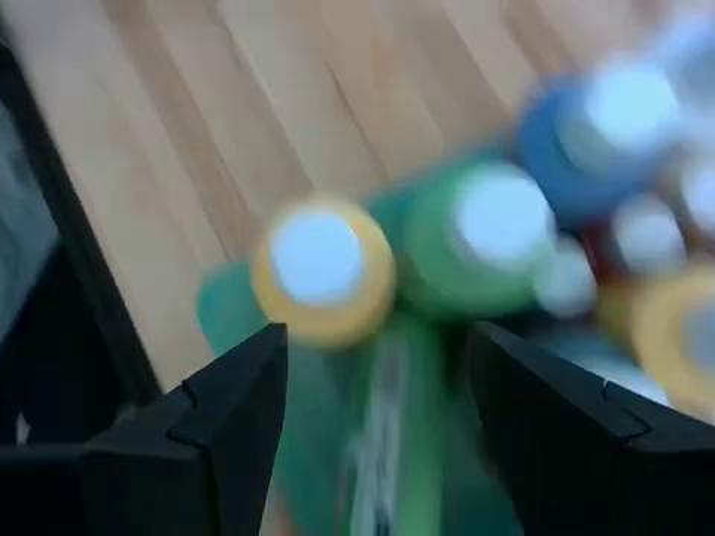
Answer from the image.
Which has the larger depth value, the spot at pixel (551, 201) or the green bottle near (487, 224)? Measured from the camera, the farther of the spot at pixel (551, 201) and the green bottle near (487, 224) is the spot at pixel (551, 201).
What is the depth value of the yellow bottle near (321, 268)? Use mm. The yellow bottle near (321, 268) sits 158 mm from the camera.
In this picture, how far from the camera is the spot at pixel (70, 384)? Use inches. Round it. The distance from the camera to the spot at pixel (70, 384) is 21 in.
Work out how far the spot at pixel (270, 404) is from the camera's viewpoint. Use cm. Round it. Relative to the camera, the spot at pixel (270, 404) sits at a depth of 9 cm.
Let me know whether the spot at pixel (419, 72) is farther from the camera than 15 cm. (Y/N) Y.
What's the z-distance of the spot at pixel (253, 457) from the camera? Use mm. The spot at pixel (253, 457) sits 78 mm from the camera.
